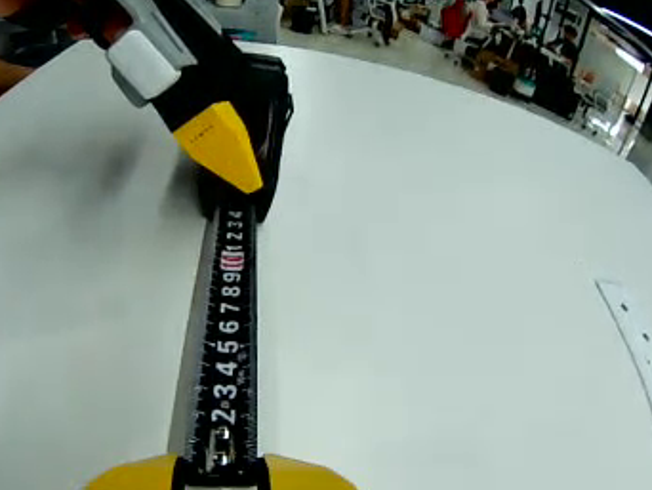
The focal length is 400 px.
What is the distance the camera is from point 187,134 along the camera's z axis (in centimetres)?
18.6

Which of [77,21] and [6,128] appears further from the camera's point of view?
[6,128]

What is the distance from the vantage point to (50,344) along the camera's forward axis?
14.1 centimetres

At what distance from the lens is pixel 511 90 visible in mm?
3958

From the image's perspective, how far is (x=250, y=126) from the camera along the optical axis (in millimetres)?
203

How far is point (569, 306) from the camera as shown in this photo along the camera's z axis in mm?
261

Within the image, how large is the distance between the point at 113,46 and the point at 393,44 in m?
4.698

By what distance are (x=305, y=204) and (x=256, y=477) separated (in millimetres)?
184

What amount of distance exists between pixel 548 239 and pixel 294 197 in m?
0.232

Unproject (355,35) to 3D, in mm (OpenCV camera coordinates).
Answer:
(445, -2339, 4111)

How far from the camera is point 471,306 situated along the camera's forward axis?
0.231 meters

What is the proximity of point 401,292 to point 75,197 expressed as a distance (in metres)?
0.206

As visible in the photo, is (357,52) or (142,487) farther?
(357,52)

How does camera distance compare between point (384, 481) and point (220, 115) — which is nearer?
point (384, 481)

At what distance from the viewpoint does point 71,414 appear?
0.123 meters

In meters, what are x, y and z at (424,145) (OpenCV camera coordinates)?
(0.101, -0.098, 0.389)

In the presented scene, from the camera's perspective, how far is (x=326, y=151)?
0.327m

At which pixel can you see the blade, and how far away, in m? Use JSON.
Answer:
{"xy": [224, 332], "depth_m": 0.152}
